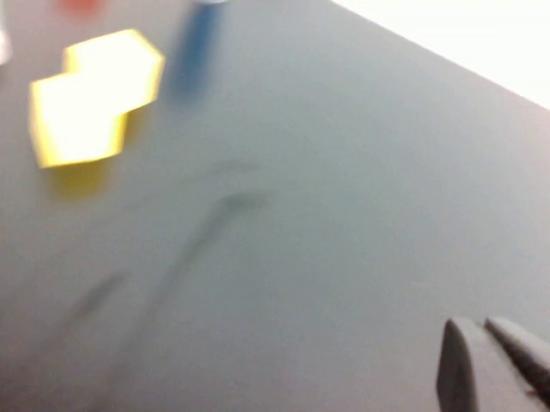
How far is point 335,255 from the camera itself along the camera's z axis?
11.99 inches

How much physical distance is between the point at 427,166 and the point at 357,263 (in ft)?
0.397

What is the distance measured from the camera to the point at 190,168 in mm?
311

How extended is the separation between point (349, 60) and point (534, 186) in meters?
0.180

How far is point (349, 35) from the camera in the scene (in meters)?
0.462

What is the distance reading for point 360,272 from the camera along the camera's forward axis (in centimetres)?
30.2

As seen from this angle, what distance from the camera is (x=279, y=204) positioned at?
31.5 centimetres

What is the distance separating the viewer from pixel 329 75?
0.416 m

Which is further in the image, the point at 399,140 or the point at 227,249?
the point at 399,140

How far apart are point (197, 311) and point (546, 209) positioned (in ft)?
0.950

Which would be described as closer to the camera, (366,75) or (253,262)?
(253,262)

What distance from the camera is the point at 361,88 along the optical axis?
0.419m

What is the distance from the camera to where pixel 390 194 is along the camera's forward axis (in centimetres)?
35.3

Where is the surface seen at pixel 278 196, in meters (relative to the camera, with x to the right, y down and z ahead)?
(0.007, -0.009, 0.319)

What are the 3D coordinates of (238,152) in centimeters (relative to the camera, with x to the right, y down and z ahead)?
(-1.9, -3.8, 33.3)

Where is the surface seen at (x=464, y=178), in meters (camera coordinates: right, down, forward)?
(0.146, -0.025, 0.389)

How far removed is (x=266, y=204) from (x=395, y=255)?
8.6 centimetres

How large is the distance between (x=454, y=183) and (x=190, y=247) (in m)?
0.211

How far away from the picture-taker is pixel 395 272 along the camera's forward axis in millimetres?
312

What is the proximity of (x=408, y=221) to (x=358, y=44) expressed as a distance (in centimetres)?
19.4
